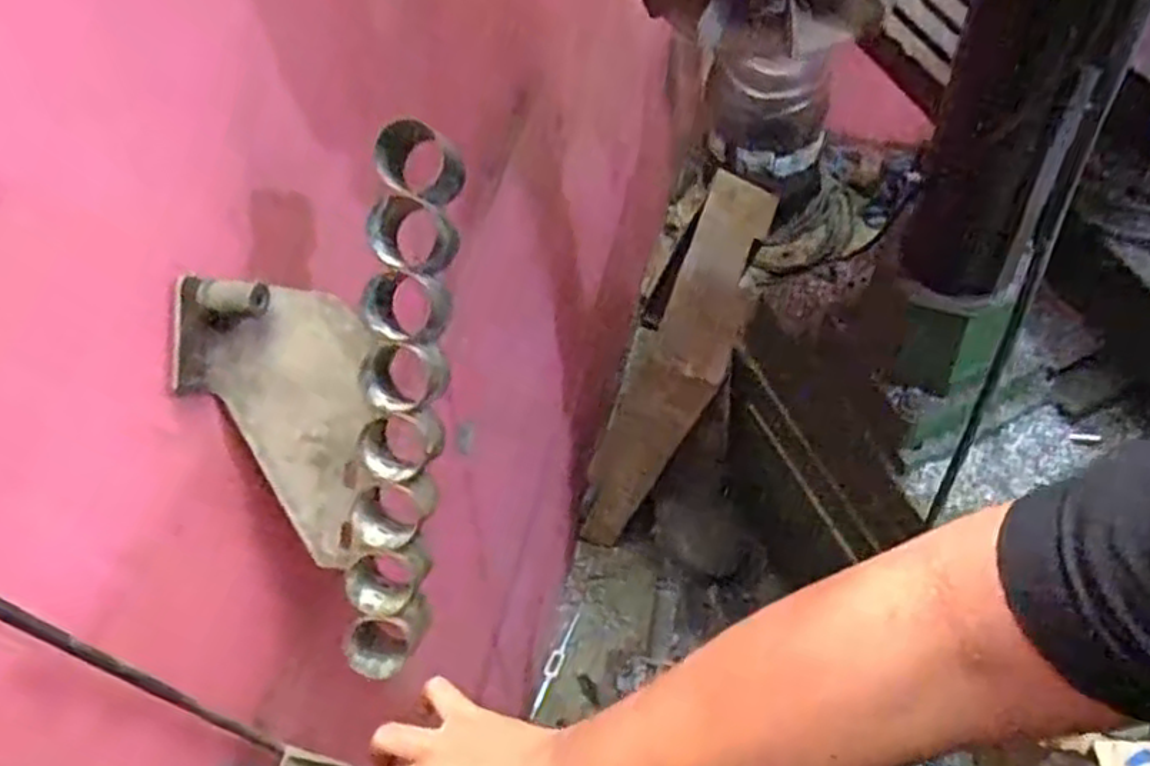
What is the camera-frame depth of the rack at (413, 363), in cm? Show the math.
Edges: (420, 120), (385, 680)
Physical size across the line of sight: about 32.4 cm
Size in pixels = sqrt((420 - 385)^2 + (680 - 120)^2) = 561 px
Focal length: about 890 px
Depth = focal length * physical size / size in pixels = 890 * 32.4 / 561 = 51.4 cm
